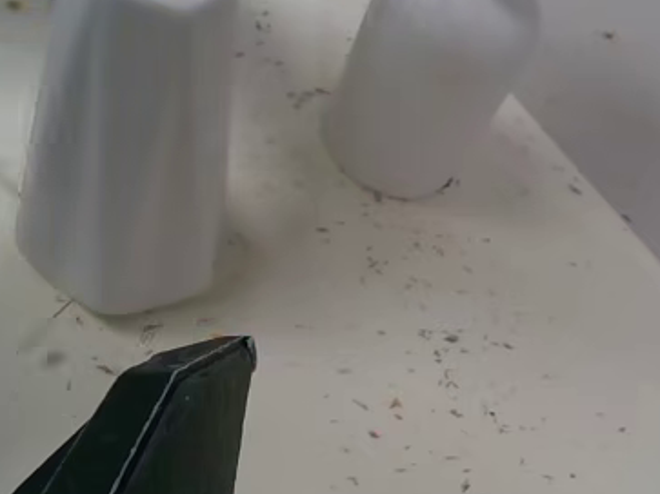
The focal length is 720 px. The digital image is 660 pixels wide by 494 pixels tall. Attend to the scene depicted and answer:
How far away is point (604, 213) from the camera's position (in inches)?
16.91

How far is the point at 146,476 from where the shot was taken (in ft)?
0.222

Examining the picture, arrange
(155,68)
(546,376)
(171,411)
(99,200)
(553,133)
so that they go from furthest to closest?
(553,133), (546,376), (99,200), (155,68), (171,411)

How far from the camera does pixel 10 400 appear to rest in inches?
10.56

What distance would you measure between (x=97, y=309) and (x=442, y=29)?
180mm

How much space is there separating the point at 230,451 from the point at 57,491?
34 mm

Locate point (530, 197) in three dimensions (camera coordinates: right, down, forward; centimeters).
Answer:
(11.8, -3.0, 41.7)

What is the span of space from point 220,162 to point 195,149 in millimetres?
18

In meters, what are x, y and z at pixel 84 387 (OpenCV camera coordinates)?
(-0.091, 0.053, 0.278)

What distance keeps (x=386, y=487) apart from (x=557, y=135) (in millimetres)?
270

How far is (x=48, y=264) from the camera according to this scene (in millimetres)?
290

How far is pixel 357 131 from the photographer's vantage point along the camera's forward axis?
361mm

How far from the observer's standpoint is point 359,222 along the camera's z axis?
14.43 inches

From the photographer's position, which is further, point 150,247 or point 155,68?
point 150,247

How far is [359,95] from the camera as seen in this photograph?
35.1 centimetres

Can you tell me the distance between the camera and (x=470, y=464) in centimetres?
30.7

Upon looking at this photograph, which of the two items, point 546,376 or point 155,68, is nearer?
point 155,68

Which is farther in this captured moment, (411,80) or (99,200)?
(411,80)

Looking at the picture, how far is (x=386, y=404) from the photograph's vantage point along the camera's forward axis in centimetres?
31.2

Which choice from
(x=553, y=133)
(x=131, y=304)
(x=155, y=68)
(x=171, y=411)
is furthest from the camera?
(x=553, y=133)

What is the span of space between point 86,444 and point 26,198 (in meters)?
0.222

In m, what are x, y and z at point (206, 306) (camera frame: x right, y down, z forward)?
(-0.052, 0.025, 0.313)
